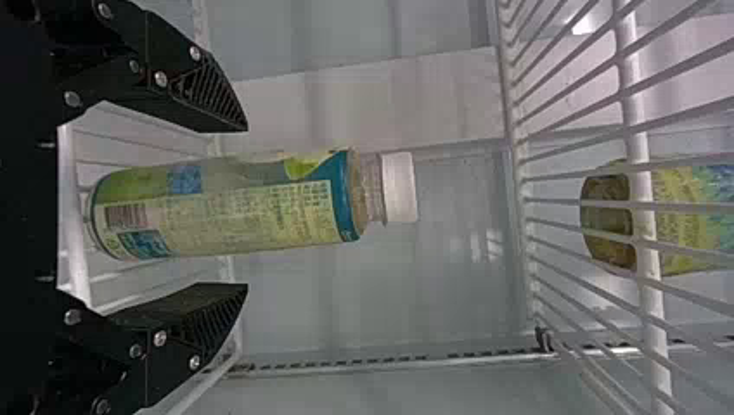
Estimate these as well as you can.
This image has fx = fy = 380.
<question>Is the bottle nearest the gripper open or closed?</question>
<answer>It is closed.</answer>
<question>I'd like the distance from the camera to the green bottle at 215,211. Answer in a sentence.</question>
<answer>The distance between the lens and the green bottle at 215,211 is 19.7 centimeters.</answer>
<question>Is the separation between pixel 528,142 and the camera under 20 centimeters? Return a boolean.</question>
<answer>False</answer>
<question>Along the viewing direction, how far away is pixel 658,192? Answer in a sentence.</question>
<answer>The range from the camera to pixel 658,192 is 17.4 centimeters.</answer>
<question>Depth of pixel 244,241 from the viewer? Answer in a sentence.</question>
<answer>Measured from the camera, pixel 244,241 is 20.4 centimeters away.</answer>
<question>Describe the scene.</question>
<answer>A black two-fingered gripper is positioned around a labelled plastic bottle. White wire racks and pale surfaces surround it, and another bottle with a yellow, green and blue label is partly visible behind the wires on the right.</answer>
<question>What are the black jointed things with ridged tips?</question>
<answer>Gripper fingers</answer>
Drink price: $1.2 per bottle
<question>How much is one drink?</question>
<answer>One drink costs $1.2.</answer>
